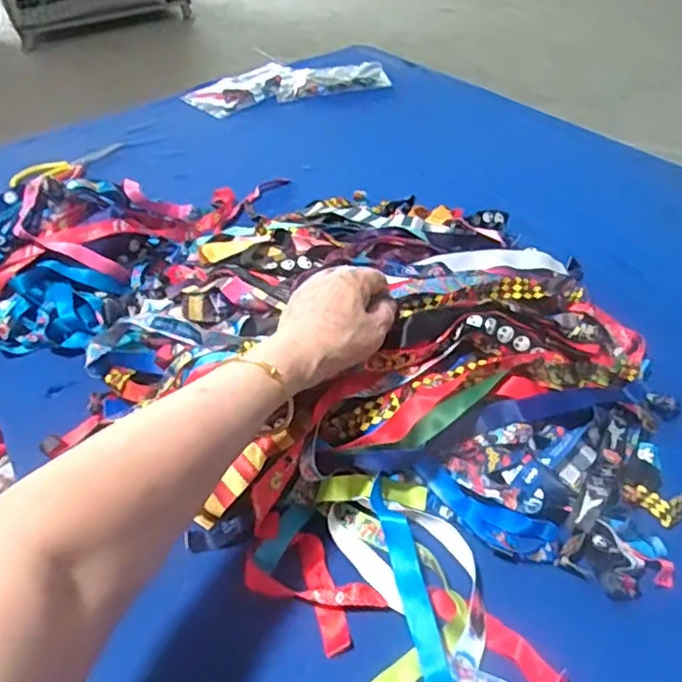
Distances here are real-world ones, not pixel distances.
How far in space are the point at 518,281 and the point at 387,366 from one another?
16.4 centimetres

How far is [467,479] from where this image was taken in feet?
1.789

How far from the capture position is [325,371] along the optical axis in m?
0.477

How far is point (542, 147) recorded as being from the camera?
1100 mm

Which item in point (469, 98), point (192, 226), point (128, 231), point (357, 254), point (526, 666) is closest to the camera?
point (526, 666)

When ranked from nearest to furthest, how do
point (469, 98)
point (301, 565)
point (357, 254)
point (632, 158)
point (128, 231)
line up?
point (301, 565), point (357, 254), point (128, 231), point (632, 158), point (469, 98)

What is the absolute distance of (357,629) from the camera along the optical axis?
0.469 m

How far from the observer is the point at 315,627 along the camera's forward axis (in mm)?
473

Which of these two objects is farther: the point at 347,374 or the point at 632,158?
the point at 632,158

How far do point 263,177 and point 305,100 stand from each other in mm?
333

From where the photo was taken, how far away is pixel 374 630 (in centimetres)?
46.7

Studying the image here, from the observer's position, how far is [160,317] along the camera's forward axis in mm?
601

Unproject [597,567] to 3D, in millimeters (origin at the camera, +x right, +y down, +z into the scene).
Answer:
(204, 180, 499)

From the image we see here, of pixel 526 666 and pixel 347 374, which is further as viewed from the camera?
pixel 347 374

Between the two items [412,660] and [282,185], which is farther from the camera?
[282,185]

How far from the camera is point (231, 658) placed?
46.0cm

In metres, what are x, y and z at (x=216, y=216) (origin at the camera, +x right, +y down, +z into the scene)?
(-0.186, -0.186, 0.936)

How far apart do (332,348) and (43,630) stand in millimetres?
255

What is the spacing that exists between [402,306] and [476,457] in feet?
0.486

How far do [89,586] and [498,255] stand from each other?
522mm

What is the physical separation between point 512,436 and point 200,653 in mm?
300

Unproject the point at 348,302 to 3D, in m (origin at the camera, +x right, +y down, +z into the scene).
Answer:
(0.006, -0.031, 0.493)

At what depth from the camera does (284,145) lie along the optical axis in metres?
1.154
